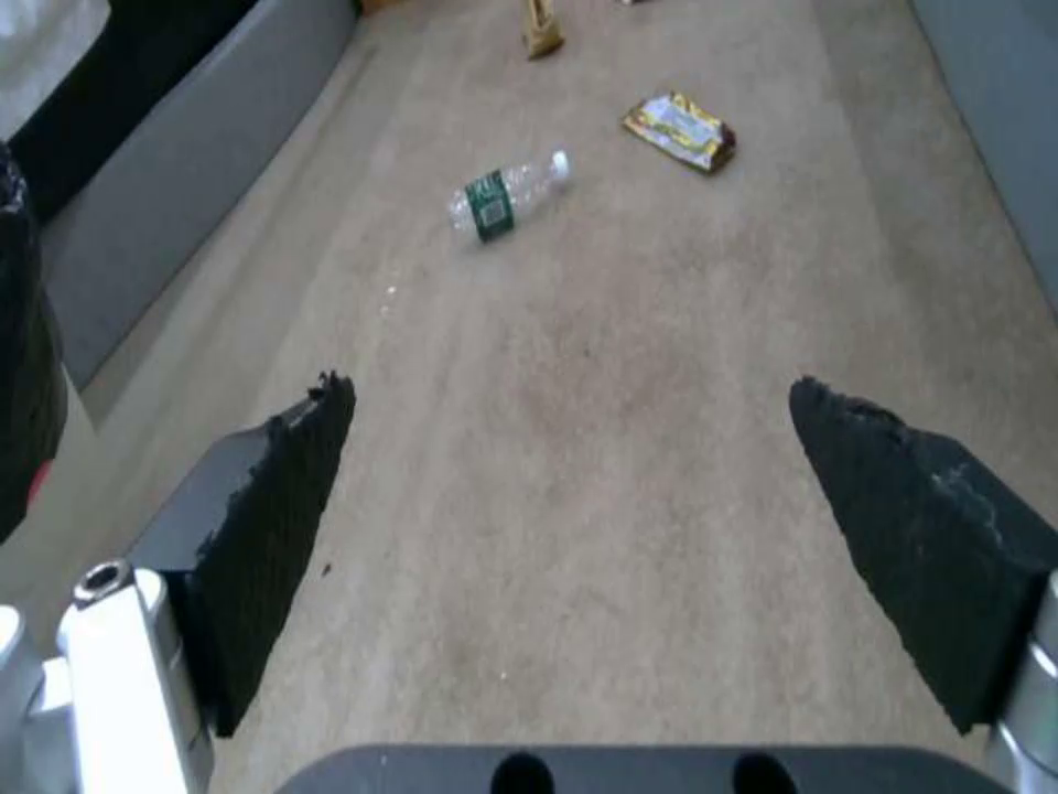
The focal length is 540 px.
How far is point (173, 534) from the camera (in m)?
0.077
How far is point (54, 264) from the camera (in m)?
0.847
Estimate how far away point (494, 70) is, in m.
1.065
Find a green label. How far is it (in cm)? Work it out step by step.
Location: (486, 194)
Edge pixels: (471, 212), (509, 200)
Span in the image = sqrt((509 - 471)^2 + (212 - 200)^2) = 40 px
True span ≈ 5.3 cm
Depth = focal length * true span / span in the image = 540 * 5.3 / 40 = 71.5 cm
